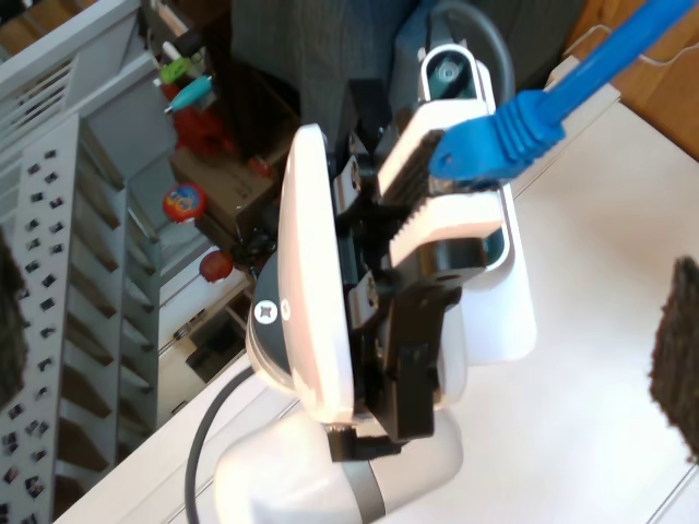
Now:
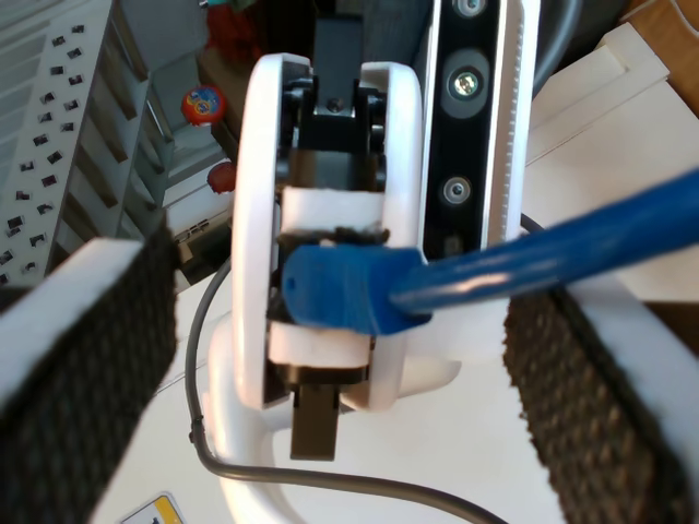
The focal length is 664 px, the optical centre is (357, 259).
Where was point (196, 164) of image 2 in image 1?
[185, 258]
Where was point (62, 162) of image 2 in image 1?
[57, 283]
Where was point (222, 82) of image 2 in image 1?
[197, 177]
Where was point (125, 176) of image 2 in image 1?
[119, 284]
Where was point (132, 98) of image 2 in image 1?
[113, 209]
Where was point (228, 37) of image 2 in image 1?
[197, 135]
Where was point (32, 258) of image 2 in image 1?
[41, 383]
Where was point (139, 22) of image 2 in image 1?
[108, 136]
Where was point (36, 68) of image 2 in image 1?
[16, 198]
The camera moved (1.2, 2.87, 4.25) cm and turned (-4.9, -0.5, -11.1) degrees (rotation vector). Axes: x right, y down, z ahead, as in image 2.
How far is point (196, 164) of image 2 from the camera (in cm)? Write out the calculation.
Match in image 1: (185, 258)
Lens distortion: small
With the camera's turn undone = (185, 258) rotated by (4.9, 0.5, 11.1) degrees = (199, 169)
Shift in y = 169 - 164 = 5 px, too small to triangulate
Estimated depth ≈ 471.4 cm
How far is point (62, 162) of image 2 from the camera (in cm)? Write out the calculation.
Match in image 1: (57, 283)
Lens distortion: small
With the camera's turn undone = (57, 283) rotated by (4.9, 0.5, 11.1) degrees = (69, 169)
Shift in x = 69 - 62 = 7 px, too small to triangulate
Estimated depth ≈ 317.0 cm
